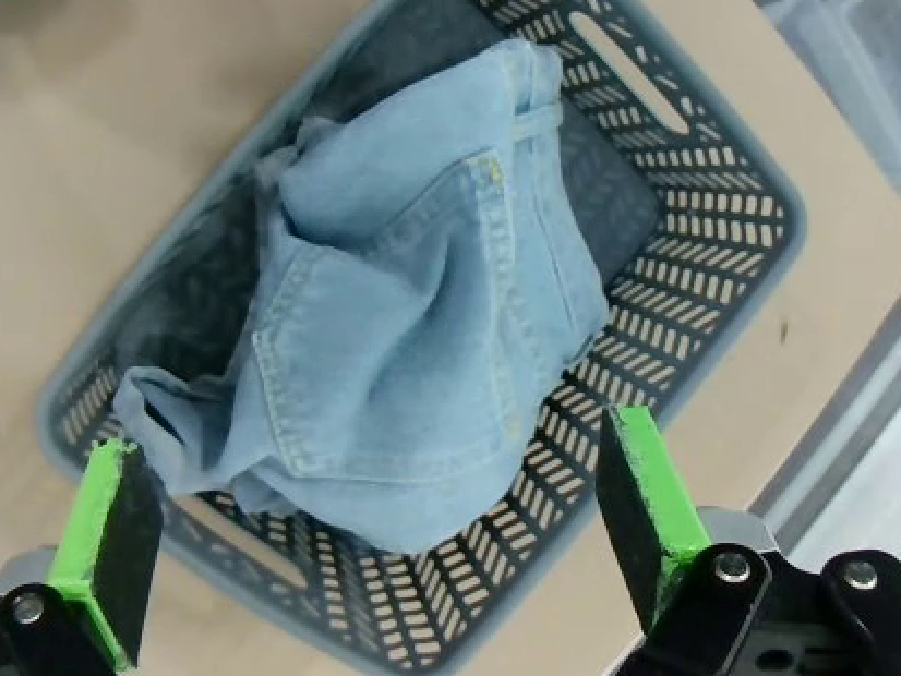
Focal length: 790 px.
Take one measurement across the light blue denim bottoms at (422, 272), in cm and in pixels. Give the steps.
Real span ~ 25.9 cm
Opposite edges: (265, 511), (559, 65)
Apparent span = sqrt((559 - 265)**2 + (511 - 65)**2) = 534 px
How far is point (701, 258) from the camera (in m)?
0.41
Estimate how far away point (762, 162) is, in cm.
35.3
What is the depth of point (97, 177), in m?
0.37
